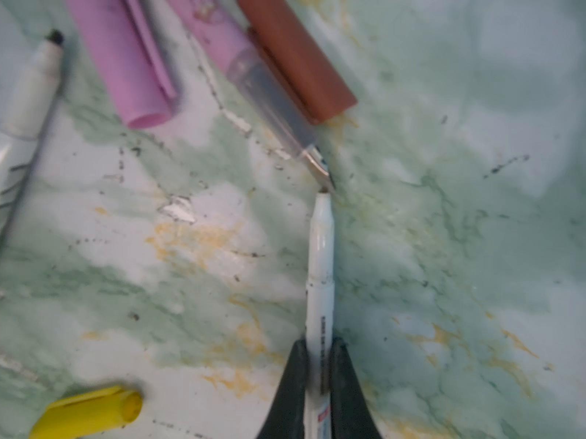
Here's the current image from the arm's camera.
Is the spot at pixel (428, 92) more remote from the camera than the spot at pixel (39, 194)? Reply YES or NO.
NO

How much farther away does the spot at pixel (266, 327) sit than the spot at pixel (147, 18) in cm?
2.0cm

At what distance from the camera does the spot at pixel (172, 133) appear in cm?
8.5cm

camera to the spot at pixel (178, 319) distance pls
Answer in cm.
10.2cm

Distance of the spot at pixel (367, 300) from the lens in cm?
9.1cm

Calculate the distance from the spot at pixel (428, 92) to the spot at pixel (172, 133). Answer in cm.
8.3cm

What's the distance between the spot at pixel (367, 300) and the spot at pixel (178, 319) in cm?
7.4cm

